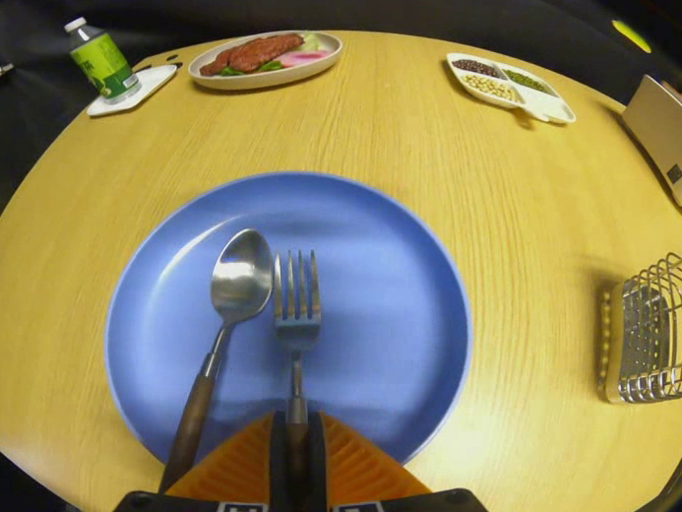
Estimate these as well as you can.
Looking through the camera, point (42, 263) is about twenty-one centimetres away.
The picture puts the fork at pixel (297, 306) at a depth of seventeen centimetres.
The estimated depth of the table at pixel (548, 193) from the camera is twenty-three centimetres.
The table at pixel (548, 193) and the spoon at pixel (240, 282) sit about twenty-six centimetres from each other.
